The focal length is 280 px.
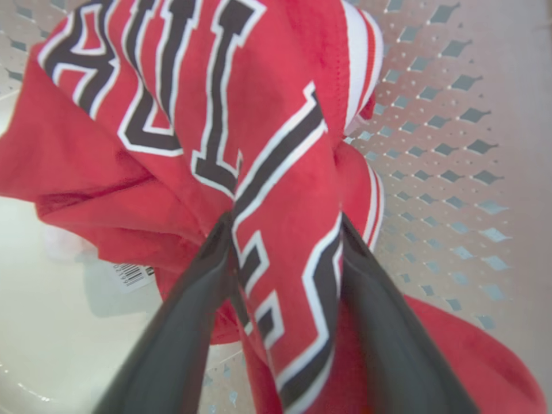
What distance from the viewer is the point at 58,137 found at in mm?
120

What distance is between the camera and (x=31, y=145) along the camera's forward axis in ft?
0.40

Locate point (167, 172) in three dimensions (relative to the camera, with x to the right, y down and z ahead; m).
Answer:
(-0.042, -0.014, 0.111)

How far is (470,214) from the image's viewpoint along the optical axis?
113mm

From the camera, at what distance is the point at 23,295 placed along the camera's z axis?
16.9cm

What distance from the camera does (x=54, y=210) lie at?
0.444ft

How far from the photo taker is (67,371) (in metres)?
0.17

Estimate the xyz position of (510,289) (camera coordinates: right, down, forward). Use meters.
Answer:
(0.092, 0.033, 0.103)

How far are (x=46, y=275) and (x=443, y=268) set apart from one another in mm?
222

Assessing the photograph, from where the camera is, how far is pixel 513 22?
7.2 centimetres

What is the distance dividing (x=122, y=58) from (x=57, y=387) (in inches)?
7.54

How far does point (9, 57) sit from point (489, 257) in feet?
0.73

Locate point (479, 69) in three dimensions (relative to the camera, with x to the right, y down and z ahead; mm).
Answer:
(69, -47, 88)

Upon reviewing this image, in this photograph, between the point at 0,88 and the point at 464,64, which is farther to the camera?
the point at 0,88

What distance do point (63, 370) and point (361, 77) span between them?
22.9 centimetres

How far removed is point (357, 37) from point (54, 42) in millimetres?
115

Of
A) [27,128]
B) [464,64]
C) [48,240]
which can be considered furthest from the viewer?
[48,240]

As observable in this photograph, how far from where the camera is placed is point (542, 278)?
0.302 feet

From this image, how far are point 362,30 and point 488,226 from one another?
0.297ft

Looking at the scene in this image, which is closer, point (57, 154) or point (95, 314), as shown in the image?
point (57, 154)

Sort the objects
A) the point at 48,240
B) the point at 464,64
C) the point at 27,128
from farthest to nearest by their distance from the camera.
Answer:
the point at 48,240, the point at 27,128, the point at 464,64

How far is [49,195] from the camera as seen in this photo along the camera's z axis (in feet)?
0.44
